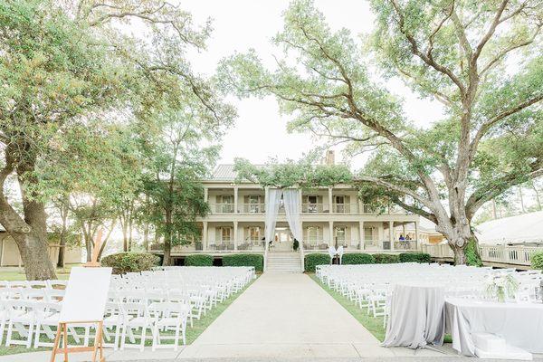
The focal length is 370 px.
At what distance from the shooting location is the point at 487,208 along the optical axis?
66.9m

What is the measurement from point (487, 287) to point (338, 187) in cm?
2374

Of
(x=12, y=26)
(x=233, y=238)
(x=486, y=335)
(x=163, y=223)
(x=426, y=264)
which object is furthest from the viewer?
(x=233, y=238)

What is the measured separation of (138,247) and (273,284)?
66.9 ft

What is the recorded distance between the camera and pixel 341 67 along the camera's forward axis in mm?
19656

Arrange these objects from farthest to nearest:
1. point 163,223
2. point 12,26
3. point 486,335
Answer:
1. point 163,223
2. point 12,26
3. point 486,335

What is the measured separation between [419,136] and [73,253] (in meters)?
39.1

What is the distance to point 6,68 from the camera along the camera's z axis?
7930 millimetres

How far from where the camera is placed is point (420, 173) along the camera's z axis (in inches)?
864

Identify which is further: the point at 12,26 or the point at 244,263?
the point at 244,263

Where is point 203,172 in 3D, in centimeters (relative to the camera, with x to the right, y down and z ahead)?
(-502, -63, 2719)

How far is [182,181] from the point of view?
26.3 meters

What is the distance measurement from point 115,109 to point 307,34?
1152 cm

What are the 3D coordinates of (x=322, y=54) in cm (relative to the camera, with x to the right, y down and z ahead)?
(269, -664, 1947)

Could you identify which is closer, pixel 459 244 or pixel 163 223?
pixel 459 244

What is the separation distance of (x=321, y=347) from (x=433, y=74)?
19387mm

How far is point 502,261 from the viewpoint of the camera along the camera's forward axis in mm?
21234

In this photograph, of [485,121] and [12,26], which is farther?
[485,121]

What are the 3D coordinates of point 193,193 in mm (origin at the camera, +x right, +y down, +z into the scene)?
(-5639, 880, 26656)

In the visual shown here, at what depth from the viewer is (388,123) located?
22.0 m

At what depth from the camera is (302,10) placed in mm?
18156

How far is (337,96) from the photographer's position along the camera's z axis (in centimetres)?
2069

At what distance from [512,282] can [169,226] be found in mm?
22633
